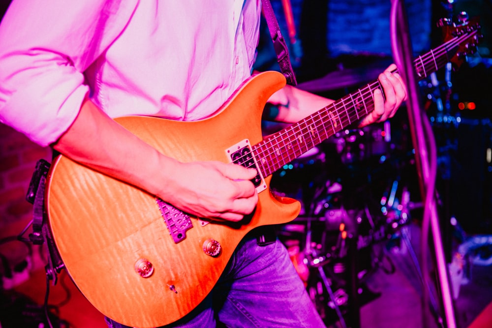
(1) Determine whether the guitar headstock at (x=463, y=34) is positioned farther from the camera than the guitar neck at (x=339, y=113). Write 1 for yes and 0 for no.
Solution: 1
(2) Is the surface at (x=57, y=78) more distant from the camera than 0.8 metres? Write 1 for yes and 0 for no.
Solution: 0
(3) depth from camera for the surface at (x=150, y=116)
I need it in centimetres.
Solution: Depth: 63.3 centimetres.
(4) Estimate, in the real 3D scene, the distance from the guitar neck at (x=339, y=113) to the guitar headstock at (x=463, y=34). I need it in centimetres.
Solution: Best guess: 41.9 centimetres.
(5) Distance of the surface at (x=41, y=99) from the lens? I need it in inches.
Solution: That's 19.6 inches.
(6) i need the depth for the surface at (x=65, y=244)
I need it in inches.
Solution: I'd say 22.0 inches.
